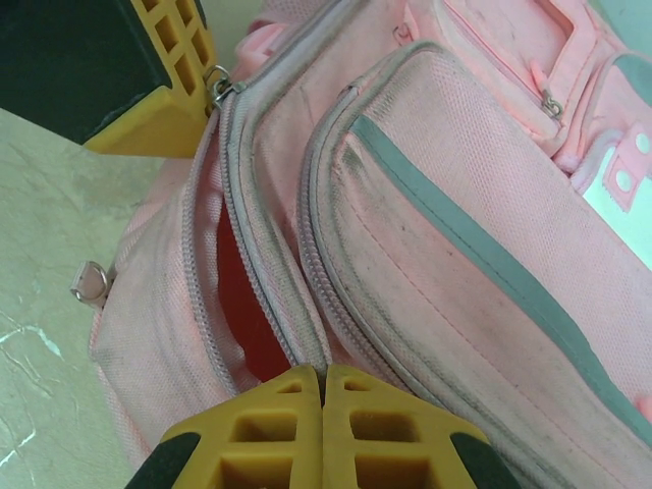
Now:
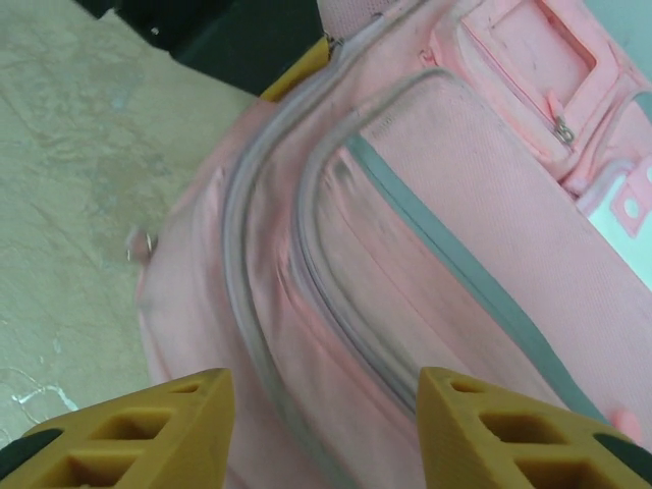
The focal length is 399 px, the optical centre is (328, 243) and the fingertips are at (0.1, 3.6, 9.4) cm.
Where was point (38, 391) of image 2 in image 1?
[17, 331]
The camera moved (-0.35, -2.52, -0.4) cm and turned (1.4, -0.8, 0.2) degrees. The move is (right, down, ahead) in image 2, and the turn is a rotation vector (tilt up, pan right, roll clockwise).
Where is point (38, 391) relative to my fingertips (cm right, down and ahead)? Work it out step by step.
In image 1: (17, 331)
Lens distortion: small
With the camera's turn undone = (17, 331) rotated by (-1.4, 0.8, -0.2) degrees = (24, 341)
Parallax in y = 341 - 391 = -50 px
Pixels from centre = 341 - 243 = 98 px
Depth = (focal length * move down - pixels from centre * move ahead) / parallax = (399 * (-2.52) - 98 * (-0.4)) / (-50) = (-1005.48 - (-39.2)) / (-50) = -966.28 / (-50) = 19.3 cm
Right of the camera: about -14.2 cm
Down from the camera: about 7.3 cm
Offset = (right, down, depth) - fingertips = (-14.2, 7.3, 19.3) - (0.1, 3.6, 9.4) = (-14.3, 3.7, 9.9) cm
Between the fingers? no
